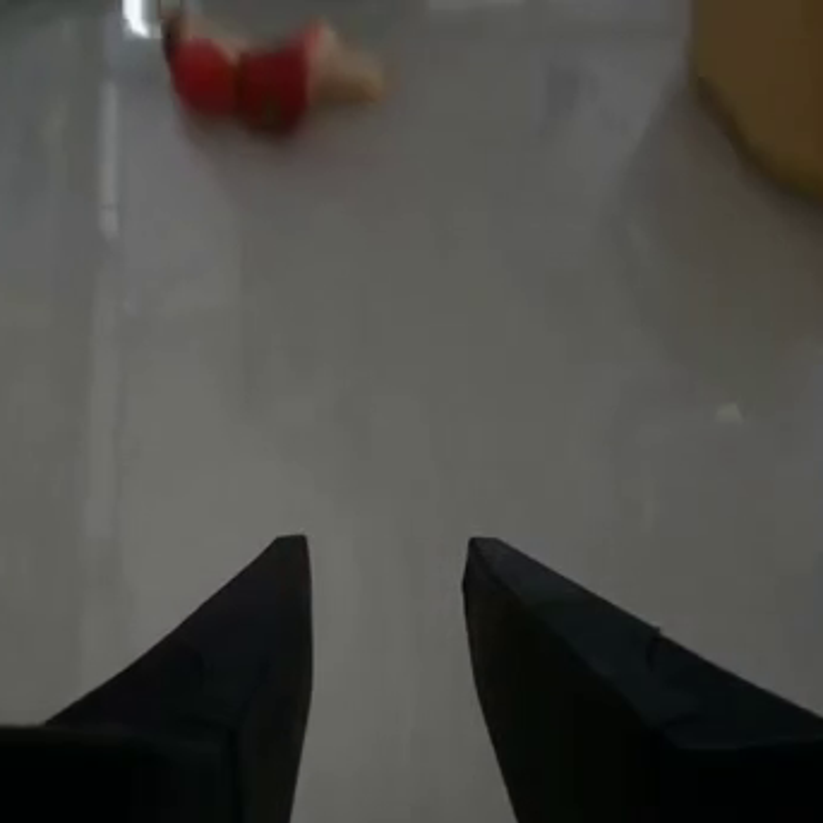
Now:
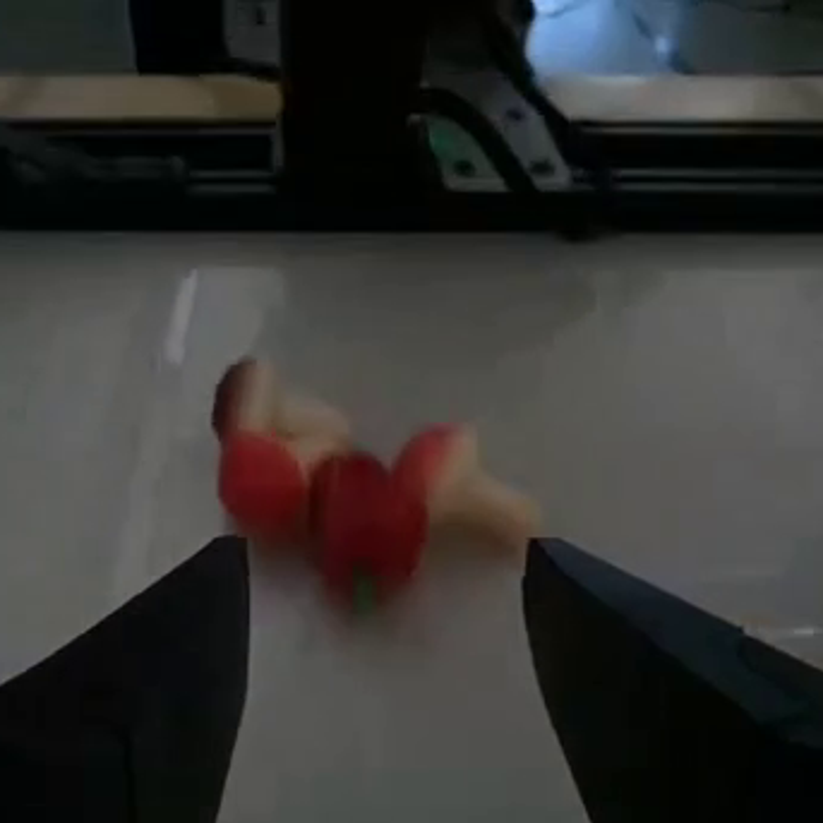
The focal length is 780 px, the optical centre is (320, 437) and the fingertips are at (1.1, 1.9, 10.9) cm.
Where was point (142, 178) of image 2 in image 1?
out of view
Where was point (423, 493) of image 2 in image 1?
[305, 62]
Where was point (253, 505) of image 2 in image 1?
[199, 88]
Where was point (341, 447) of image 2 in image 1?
[251, 48]
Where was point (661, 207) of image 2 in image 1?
out of view
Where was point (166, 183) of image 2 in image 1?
out of view
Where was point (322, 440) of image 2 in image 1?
[237, 44]
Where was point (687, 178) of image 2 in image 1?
out of view
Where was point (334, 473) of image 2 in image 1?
[251, 59]
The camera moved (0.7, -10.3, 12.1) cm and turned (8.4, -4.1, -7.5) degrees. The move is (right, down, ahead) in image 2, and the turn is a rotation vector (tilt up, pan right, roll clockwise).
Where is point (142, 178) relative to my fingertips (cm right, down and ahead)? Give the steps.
Match in image 1: out of view, so can't triangulate
Estimated depth: about 28.4 cm
Right of the camera = (x - centre x) * depth / focal length = (142 - 320) * 28.4 / 780 = -6.5 cm
Down from the camera = (y - centre y) * depth / focal length = (178 - 437) * 28.4 / 780 = -9.4 cm
From the fingertips = (right, down, depth) - fingertips = (-6.5, -9.4, 28.4) - (1.1, 1.9, 10.9) = (-7.6, -11.3, 17.5) cm
Would the fingertips close on that exact spot? no
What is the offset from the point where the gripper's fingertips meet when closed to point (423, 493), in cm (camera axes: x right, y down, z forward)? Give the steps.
Match in image 1: (305, 62)
Lens distortion: small
Without the rotation = (305, 62) rotated by (-8.4, 4.1, 7.5) degrees = (399, 198)
Disparity in y = 198 - 493 = -295 px
Pixels from centre = 198 - 437 = -239 px
Depth = (focal length * move down - pixels from centre * move ahead) / disparity = (780 * (-10.3) - (-239) * 12.1) / (-295) = (-8034 - (-2891.9)) / (-295) = -5142.1 / (-295) = 17.4 cm
Right of the camera = (x - centre x) * depth / focal length = (423 - 320) * 17.4 / 780 = 2.3 cm
Down from the camera = (y - centre y) * depth / focal length = (493 - 437) * 17.4 / 780 = 1.2 cm
From the fingertips = (right, down, depth) - fingertips = (2.3, 1.2, 17.4) - (1.1, 1.9, 10.9) = (1.2, -0.7, 6.5) cm
Would the fingertips close on that exact spot? no
